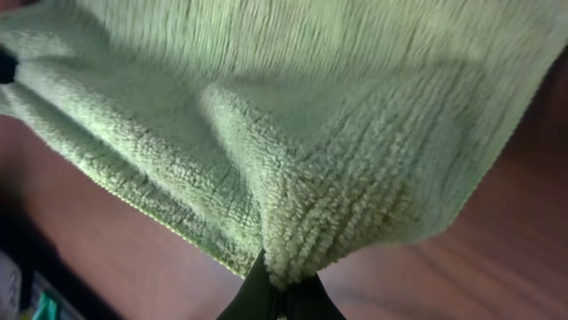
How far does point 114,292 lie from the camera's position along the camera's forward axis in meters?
0.259

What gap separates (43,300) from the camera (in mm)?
262

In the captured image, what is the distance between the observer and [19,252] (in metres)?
0.280

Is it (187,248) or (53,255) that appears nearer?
(187,248)

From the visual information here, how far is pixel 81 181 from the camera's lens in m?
0.246

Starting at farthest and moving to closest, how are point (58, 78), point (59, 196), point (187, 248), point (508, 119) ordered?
1. point (59, 196)
2. point (187, 248)
3. point (58, 78)
4. point (508, 119)

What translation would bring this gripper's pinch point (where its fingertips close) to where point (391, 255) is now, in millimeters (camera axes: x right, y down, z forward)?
(59, 16, 57)

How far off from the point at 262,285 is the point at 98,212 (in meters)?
0.238

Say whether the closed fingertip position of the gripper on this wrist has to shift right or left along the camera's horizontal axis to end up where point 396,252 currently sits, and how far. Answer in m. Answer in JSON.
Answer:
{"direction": "right", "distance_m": 0.061}

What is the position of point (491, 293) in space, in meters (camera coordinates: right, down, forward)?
(0.100, 0.064, 0.136)

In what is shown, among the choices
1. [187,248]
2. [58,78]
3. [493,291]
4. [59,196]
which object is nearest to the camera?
[493,291]

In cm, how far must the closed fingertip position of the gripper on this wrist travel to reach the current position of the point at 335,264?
8.2

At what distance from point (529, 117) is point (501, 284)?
0.077 meters

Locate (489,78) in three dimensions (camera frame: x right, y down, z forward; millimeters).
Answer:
(83, -32, 114)

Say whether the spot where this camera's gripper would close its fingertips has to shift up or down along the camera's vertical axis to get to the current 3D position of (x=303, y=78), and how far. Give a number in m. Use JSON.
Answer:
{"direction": "up", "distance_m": 0.076}

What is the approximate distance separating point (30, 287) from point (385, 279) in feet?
1.067

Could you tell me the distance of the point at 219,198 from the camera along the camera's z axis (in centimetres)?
12.3

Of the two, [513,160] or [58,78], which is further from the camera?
[58,78]

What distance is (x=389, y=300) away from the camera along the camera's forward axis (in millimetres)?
157

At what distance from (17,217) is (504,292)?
41.8 centimetres

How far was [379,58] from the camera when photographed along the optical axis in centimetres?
13.8

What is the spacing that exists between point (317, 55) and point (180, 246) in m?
0.165

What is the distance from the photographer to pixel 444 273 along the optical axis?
5.62 inches

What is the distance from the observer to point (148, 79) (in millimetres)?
172

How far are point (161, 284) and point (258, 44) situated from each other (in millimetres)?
198

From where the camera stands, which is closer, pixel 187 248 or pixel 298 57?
pixel 298 57

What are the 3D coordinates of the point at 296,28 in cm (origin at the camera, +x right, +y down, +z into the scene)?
(0.8, -6.8, 15.0)
